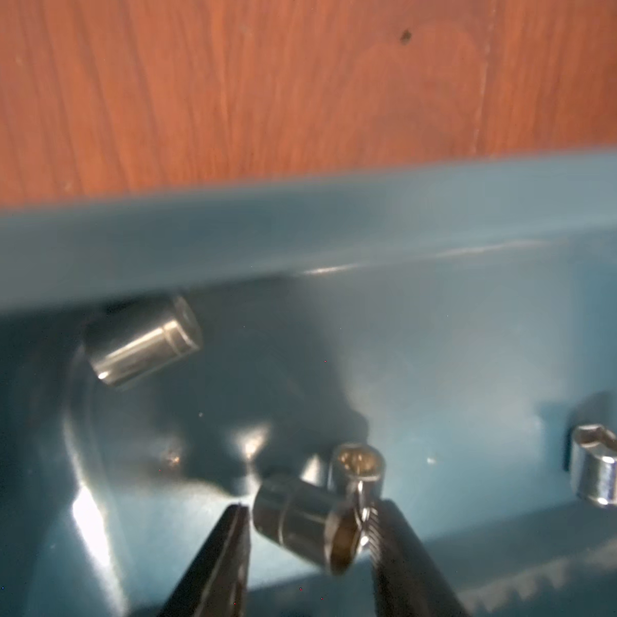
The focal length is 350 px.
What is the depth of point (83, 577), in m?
0.099
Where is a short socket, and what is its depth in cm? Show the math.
Position in the image: (308, 519)
Edge pixels: (258, 492), (358, 546)
Apparent size = sqrt((358 - 258)**2 + (546 - 492)**2) = 114 px
True size ~ 3.0 cm
Depth = focal length * true size / apparent size = 350 * 3.0 / 114 = 9.2 cm
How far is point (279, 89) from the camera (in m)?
0.078
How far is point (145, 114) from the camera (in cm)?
7.4
